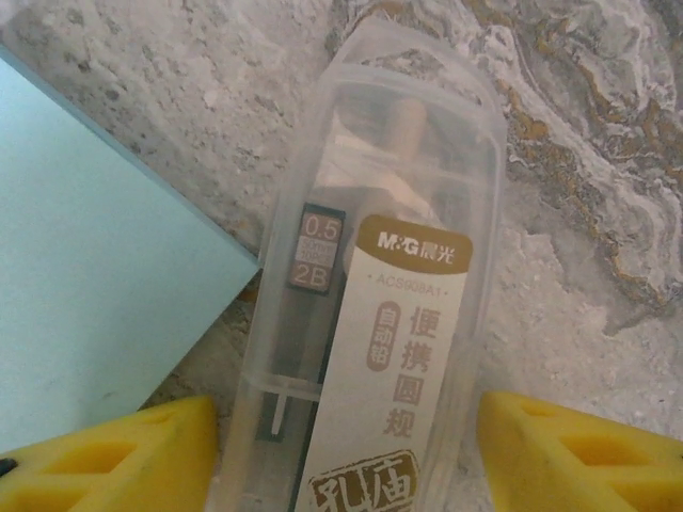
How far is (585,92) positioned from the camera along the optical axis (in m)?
0.095

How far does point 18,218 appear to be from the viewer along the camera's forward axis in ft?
0.247

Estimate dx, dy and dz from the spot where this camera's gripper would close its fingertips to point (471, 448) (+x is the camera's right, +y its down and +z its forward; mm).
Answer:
(29, 10, 5)

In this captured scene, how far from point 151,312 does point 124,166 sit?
0.028 metres

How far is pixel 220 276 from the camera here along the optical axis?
0.081 m

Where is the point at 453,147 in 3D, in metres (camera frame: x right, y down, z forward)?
(0.025, -0.024, 0.094)

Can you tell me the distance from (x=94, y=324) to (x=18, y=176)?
0.030 m

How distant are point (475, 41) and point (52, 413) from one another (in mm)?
117

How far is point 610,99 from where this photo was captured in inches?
3.77

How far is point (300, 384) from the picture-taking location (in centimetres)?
8.3

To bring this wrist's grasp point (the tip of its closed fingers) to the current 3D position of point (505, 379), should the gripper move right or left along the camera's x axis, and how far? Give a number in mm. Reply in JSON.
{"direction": "right", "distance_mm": 37}

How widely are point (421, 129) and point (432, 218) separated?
0.020 m

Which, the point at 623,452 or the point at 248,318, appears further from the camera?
the point at 248,318

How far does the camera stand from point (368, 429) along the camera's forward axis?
0.251 ft

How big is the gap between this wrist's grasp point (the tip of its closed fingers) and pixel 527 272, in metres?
0.053

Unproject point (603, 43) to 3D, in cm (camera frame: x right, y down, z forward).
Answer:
(6.0, -4.9, 9.5)

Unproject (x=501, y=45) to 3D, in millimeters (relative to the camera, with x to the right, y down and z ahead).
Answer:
(36, -48, 94)

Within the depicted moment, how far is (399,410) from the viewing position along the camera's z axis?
0.076 metres

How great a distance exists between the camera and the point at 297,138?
0.301 feet

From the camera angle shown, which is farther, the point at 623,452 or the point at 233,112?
the point at 233,112

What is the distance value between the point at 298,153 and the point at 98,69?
0.151 feet

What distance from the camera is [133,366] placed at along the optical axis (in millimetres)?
81
